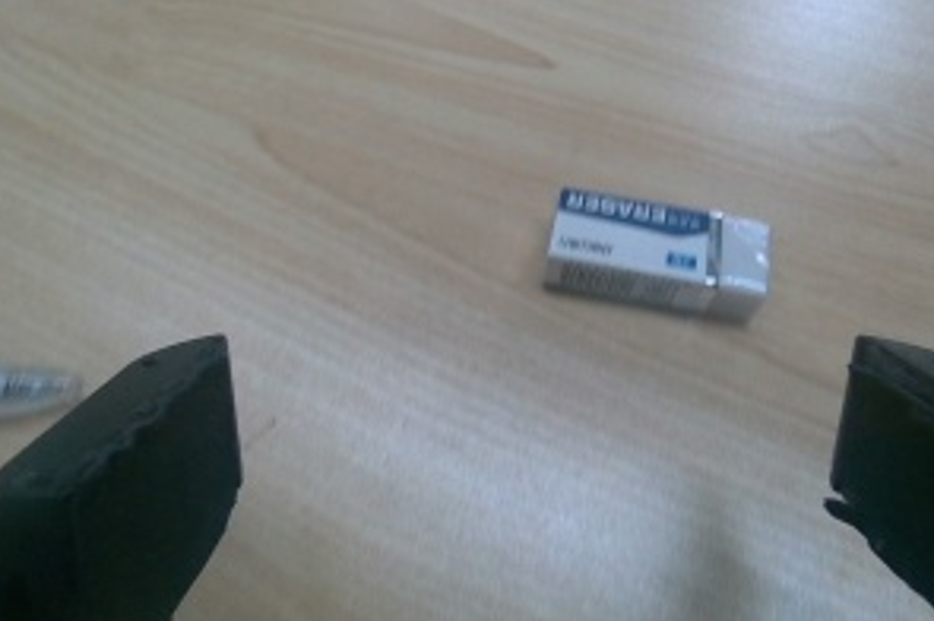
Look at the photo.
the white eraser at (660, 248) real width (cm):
2.0
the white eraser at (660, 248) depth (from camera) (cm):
13.5
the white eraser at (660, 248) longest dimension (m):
0.043
